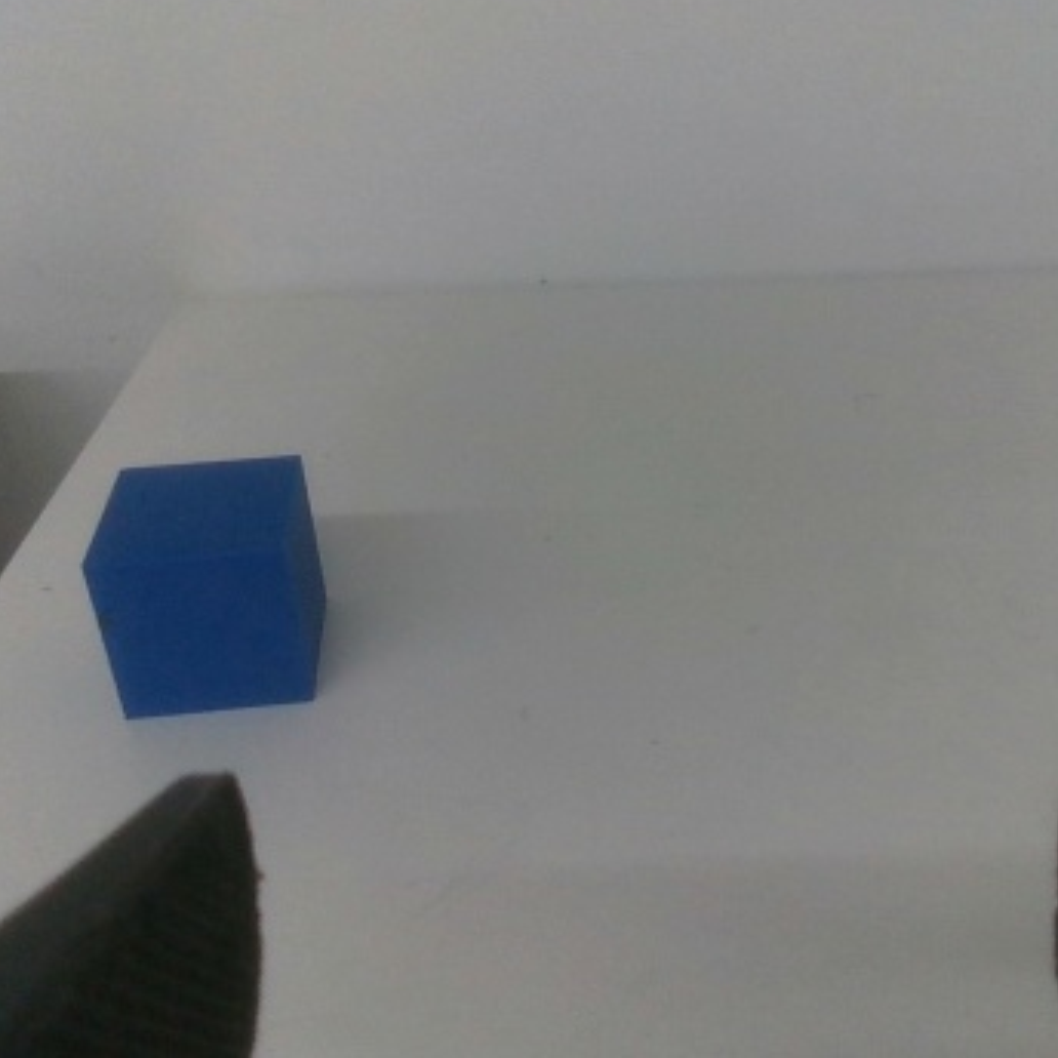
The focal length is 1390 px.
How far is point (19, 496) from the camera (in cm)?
69.3
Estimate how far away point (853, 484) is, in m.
0.476
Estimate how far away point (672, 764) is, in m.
0.359
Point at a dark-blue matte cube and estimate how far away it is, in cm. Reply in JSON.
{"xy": [201, 567], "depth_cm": 36.2}
